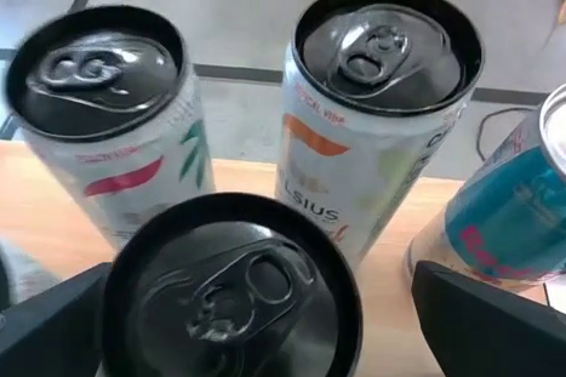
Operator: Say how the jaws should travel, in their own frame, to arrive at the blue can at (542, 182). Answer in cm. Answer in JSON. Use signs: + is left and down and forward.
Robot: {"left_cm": -8.5, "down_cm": -2.3, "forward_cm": 2.2}
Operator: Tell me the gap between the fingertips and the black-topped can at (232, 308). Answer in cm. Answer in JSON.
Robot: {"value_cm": 2.3}
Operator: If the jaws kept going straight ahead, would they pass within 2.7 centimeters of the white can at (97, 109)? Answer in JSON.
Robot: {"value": false}
